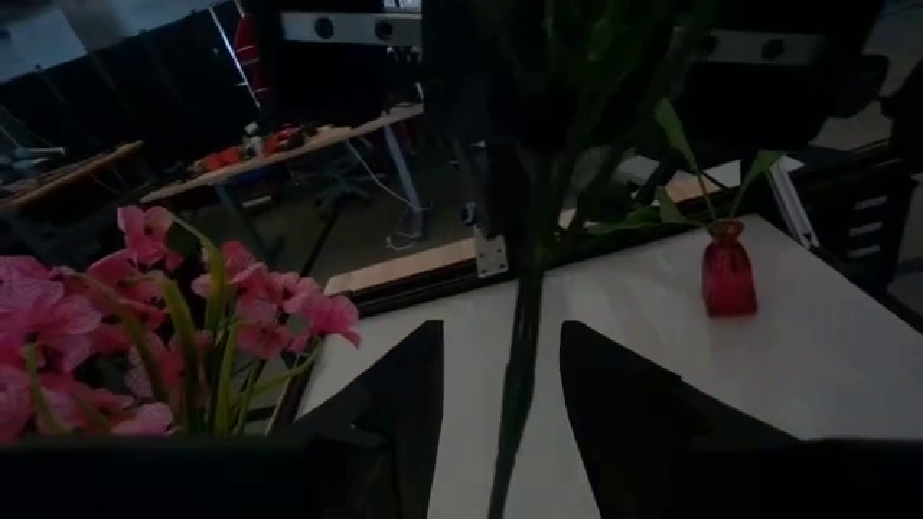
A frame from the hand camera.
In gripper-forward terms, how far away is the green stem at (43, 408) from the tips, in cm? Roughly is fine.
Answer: 4cm
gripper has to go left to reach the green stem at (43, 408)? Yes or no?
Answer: yes
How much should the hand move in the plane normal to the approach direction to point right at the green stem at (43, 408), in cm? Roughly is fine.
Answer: 16cm left, 5cm down
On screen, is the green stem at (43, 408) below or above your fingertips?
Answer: below
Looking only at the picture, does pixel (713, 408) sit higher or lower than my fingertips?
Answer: lower
